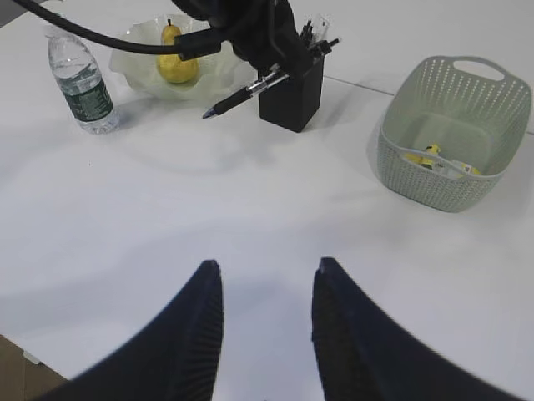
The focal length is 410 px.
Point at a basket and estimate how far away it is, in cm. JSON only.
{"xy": [447, 106], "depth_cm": 62.4}
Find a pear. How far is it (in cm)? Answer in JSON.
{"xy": [169, 29], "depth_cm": 67.1}
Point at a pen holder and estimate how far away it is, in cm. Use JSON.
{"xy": [292, 102], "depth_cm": 58.8}
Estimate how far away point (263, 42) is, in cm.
41.5
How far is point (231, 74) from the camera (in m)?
0.715
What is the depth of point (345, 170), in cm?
57.8
